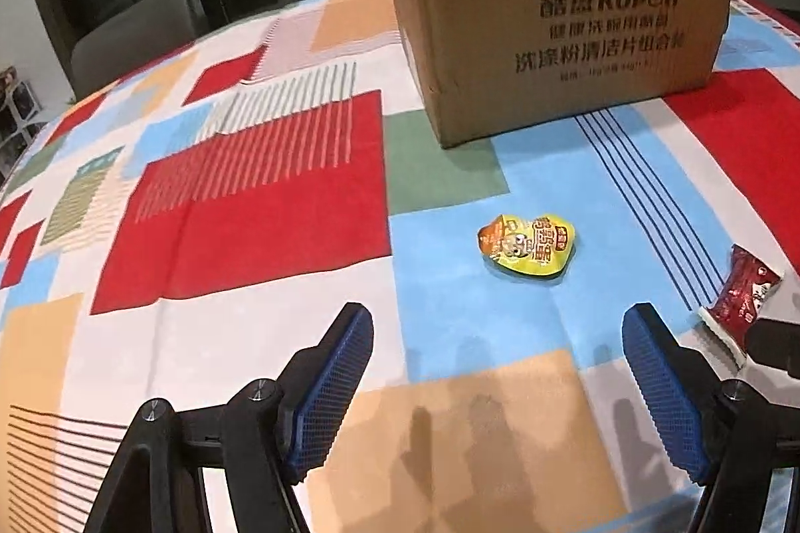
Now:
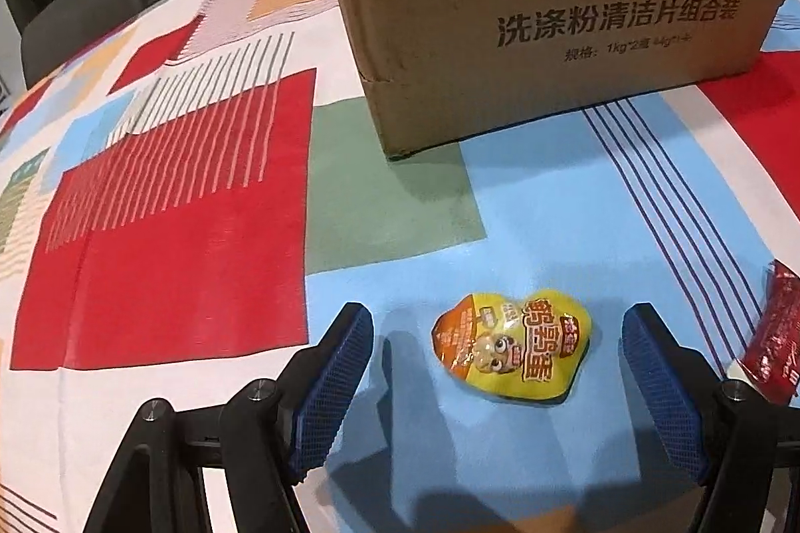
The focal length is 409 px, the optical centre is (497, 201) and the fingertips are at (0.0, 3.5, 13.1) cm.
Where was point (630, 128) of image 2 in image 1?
[607, 127]
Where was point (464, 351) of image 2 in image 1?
[497, 246]
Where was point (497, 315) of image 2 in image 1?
[517, 224]
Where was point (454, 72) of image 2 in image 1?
[488, 90]
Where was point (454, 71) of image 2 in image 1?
[488, 89]
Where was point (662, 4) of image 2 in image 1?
[624, 41]
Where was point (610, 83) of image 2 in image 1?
[593, 97]
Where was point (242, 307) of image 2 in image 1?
[338, 239]
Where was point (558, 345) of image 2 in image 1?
[554, 241]
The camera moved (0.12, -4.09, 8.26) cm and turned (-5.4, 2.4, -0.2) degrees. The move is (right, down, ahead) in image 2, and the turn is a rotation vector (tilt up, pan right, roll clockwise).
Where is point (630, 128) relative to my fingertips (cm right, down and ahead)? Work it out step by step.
In image 1: (607, 127)
Lens distortion: small
Without the rotation = (607, 127) rotated by (5.4, -2.4, 0.2) degrees = (591, 88)
Disparity in y = 88 − 128 = -40 px
Pixels from centre = 88 − 201 = -113 px
Depth = (focal length × move down − pixels from centre × move ahead) ÷ disparity = (409 × (-4.09) − (-113) × 8.26) ÷ (-40) = (-1672.81 − (-933.38)) ÷ (-40) = -739.43 ÷ (-40) = 18.5 cm
Right of the camera ≈ 6.3 cm
Down from the camera ≈ -3.5 cm
Offset = (right, down, depth) − fingertips = (6.3, -3.5, 18.5) − (0.0, 3.5, 13.1) = (6.3, -7.0, 5.4) cm
Between the fingers? no
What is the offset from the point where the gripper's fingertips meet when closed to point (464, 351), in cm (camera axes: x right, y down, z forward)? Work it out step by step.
In image 1: (497, 246)
Lens distortion: small
Without the rotation = (497, 246) rotated by (5.4, -2.4, 0.2) degrees = (480, 207)
Disparity in y = 207 − 351 = -144 px
Pixels from centre = 207 − 201 = 6 px
Depth = (focal length × move down − pixels from centre × move ahead) ÷ disparity = (409 × (-4.09) − 6 × 8.26) ÷ (-144) = (-1672.81 − 49.56) ÷ (-144) = -1722.37 ÷ (-144) = 12.0 cm
Right of the camera ≈ -1.0 cm
Down from the camera ≈ 4.6 cm
Offset = (right, down, depth) − fingertips = (-1.0, 4.6, 12.0) − (0.0, 3.5, 13.1) = (-1.0, 1.1, -1.1) cm
Between the fingers? yes
